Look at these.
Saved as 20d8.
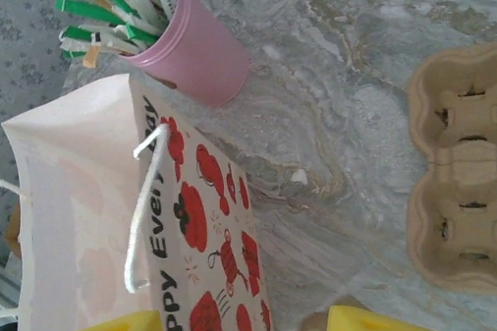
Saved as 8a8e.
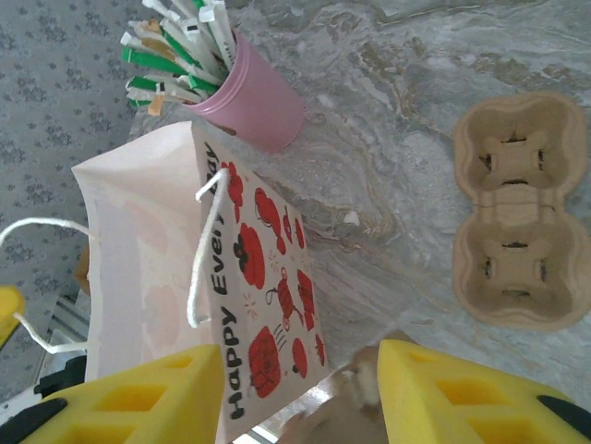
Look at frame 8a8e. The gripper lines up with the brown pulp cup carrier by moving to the right.
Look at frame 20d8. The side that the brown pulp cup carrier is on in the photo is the right.
